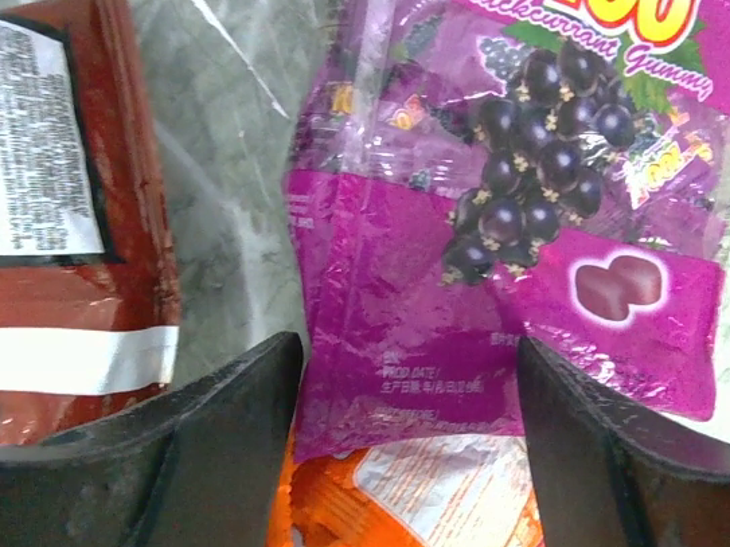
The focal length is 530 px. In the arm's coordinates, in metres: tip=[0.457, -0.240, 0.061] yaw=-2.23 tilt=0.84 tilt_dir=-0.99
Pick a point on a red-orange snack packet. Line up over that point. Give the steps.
Red-orange snack packet: pixel (422, 520)
Where the gripper would land: (433, 352)
Gap right in the image: about 0.000 m
Gap up in the image: about -0.056 m
Image right, in the arm's axes = (cos(yaw), sin(yaw)) = (cos(-2.23), sin(-2.23)) = (-0.612, -0.790)
Image up, in the arm's axes = (-sin(yaw), cos(yaw)) = (0.790, -0.612)
Move = gap right * image right + gap up * image up = 0.000 * (-0.612, -0.790) + (-0.056) * (0.790, -0.612) = (-0.044, 0.034) m
New position = tip + move = (0.457, -0.240) + (-0.044, 0.034) = (0.413, -0.206) m
Distance to move = sqrt((-0.044)^2 + 0.034^2) = 0.056 m
Already lined up (within 0.02 m)? 0.056 >= 0.02, so no
